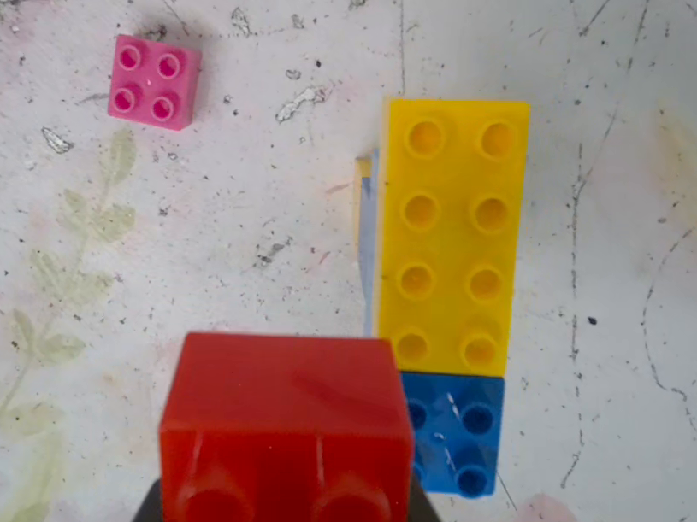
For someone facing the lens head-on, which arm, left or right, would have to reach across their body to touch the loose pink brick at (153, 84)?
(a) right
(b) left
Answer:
b
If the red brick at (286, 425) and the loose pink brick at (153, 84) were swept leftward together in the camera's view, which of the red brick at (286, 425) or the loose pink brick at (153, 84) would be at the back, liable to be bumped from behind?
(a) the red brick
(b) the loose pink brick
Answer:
a
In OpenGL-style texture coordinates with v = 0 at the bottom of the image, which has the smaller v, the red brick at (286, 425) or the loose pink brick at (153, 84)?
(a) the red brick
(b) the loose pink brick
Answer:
a
